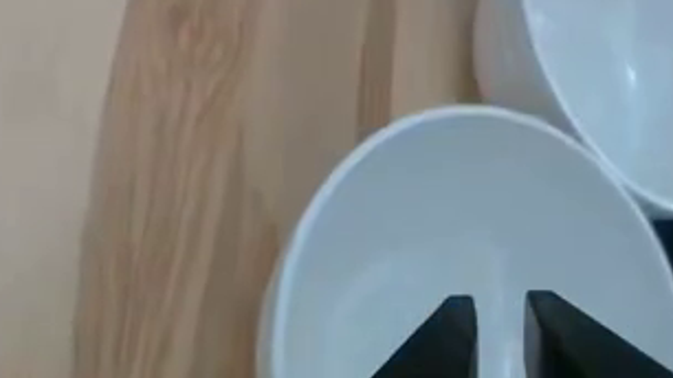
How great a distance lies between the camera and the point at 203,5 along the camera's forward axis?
10.50 inches

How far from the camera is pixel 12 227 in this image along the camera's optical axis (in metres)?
0.222

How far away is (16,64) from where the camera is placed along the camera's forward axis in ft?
0.768

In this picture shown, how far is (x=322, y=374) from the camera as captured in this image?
0.246m

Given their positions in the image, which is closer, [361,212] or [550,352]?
[550,352]

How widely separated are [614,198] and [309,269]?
108 mm

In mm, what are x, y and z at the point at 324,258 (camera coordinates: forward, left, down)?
(234, 3, 23)

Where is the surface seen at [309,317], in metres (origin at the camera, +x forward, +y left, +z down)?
(0.242, 0.008, 0.043)

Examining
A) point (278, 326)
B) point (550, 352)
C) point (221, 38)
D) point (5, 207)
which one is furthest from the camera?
point (221, 38)

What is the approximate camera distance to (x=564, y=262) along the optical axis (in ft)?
0.855

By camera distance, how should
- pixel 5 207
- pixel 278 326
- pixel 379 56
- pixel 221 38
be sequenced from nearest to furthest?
pixel 278 326 → pixel 5 207 → pixel 221 38 → pixel 379 56

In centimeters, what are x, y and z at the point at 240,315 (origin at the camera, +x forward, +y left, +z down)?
(24.4, 3.1, 4.2)

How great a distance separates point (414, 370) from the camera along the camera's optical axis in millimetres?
77

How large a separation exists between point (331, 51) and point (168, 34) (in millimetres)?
62

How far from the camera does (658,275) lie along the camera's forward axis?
23.7 centimetres

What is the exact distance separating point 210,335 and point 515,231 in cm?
11.5

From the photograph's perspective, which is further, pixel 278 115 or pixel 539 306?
pixel 278 115

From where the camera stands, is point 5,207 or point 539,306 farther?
point 5,207

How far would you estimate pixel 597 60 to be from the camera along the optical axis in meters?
0.326

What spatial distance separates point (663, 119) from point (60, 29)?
0.252m

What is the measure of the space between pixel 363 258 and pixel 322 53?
0.277 ft

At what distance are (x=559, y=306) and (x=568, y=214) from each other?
16.3 cm

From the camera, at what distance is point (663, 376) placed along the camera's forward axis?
71 millimetres
